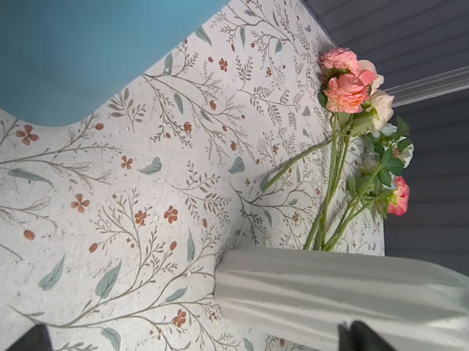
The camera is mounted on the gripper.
Would it be wrong to say the gripper is to the left of the white vase in the wrist camera image?
A) no
B) yes
A
To push the white vase toward the gripper, which side of it should your hand go on, right or left, as seen from the camera?
A) left
B) right
B
